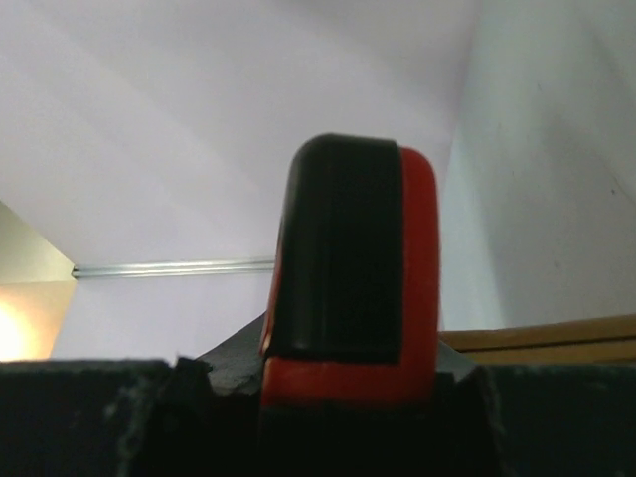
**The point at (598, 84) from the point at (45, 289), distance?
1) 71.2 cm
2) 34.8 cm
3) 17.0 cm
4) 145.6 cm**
4

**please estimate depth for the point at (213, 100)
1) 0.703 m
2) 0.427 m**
1

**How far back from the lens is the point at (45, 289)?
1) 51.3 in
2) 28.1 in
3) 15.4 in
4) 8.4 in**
1

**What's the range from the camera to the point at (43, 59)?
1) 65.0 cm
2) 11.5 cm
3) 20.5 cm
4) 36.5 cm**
1

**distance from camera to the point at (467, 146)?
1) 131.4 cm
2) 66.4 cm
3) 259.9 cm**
2

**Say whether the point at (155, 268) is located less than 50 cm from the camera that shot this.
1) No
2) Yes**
1

